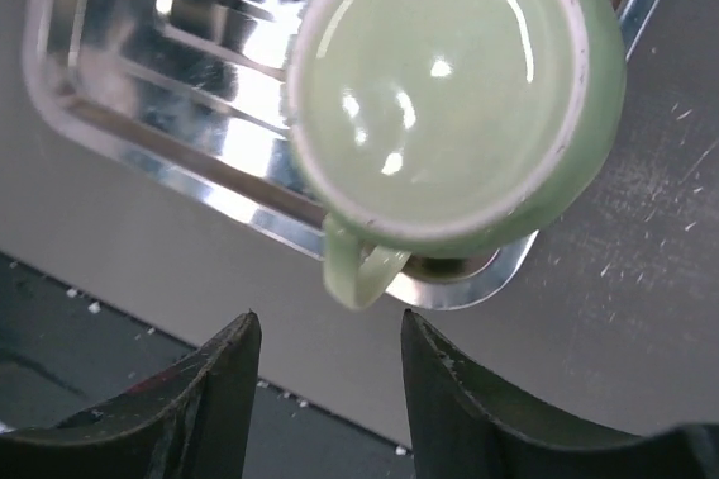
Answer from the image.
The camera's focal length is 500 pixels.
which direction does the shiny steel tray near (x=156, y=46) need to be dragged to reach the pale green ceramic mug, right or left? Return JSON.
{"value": "right"}

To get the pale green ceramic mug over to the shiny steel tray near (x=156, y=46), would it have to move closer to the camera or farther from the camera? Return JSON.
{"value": "farther"}

